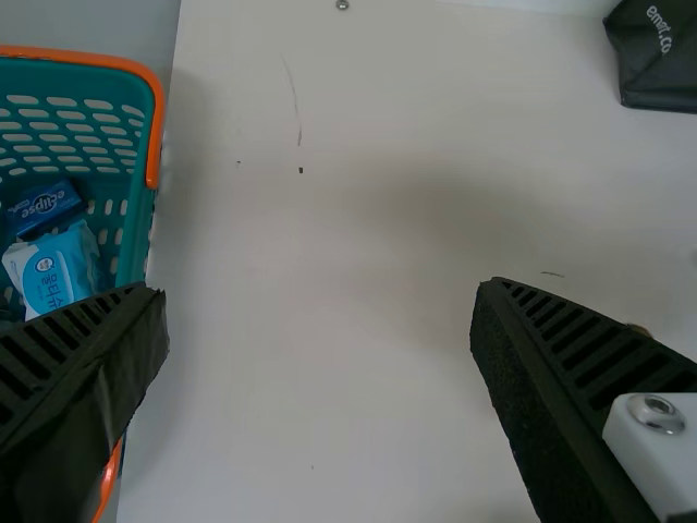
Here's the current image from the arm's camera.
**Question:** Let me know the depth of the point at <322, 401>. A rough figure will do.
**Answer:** Approximately 34 centimetres

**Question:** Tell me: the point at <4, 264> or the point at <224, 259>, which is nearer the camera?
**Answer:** The point at <224, 259>

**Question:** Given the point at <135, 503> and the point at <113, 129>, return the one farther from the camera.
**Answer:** The point at <113, 129>

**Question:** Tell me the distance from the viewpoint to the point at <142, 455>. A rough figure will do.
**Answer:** Approximately 32 centimetres

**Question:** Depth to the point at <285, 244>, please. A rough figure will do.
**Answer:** Approximately 38 centimetres

